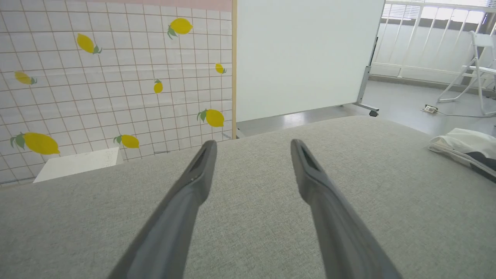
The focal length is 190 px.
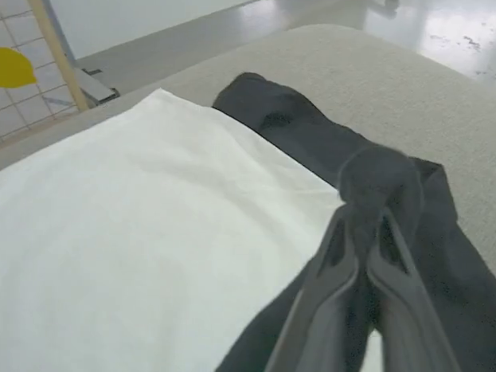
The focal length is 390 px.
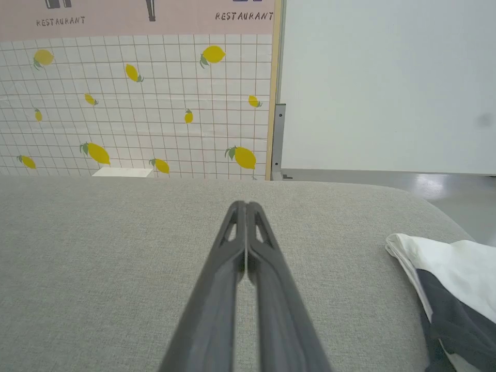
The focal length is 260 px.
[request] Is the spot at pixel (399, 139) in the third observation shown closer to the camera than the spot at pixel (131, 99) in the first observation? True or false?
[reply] false
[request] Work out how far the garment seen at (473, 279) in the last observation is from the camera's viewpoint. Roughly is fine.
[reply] 10 inches
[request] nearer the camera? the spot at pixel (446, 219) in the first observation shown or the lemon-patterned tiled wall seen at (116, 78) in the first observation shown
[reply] the spot at pixel (446, 219) in the first observation shown
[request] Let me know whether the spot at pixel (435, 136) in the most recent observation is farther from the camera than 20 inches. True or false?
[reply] true
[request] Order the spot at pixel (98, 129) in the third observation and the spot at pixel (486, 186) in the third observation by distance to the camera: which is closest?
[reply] the spot at pixel (98, 129) in the third observation
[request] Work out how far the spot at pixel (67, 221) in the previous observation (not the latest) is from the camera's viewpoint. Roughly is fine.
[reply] 13 inches
